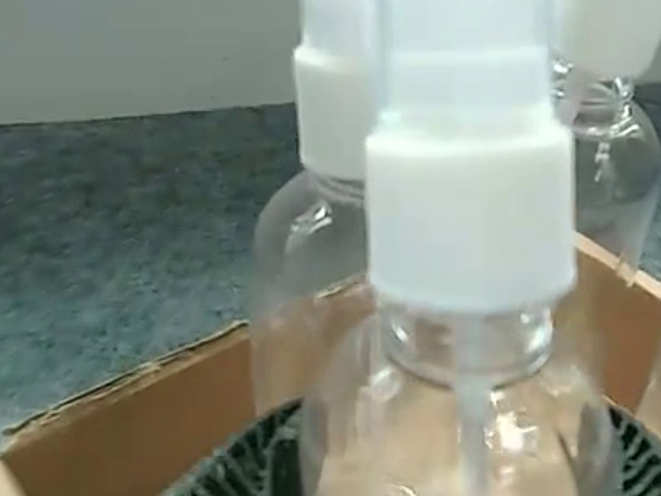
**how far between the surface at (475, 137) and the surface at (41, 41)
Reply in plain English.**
approx 29.5 centimeters

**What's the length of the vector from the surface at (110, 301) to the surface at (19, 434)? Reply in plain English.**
It's about 9.5 centimeters.

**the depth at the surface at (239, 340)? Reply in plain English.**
Roughly 18.1 centimeters.

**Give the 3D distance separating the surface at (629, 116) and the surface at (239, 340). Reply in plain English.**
That's roughly 10.0 centimeters.

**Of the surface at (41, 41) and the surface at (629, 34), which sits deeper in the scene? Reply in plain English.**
The surface at (41, 41) is the more distant one.

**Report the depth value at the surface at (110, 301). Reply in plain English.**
25.1 centimeters from the camera.

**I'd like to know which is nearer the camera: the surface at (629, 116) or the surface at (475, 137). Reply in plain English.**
The nearer one is the surface at (475, 137).

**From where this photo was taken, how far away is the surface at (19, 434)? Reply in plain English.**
15.8 centimeters or so.

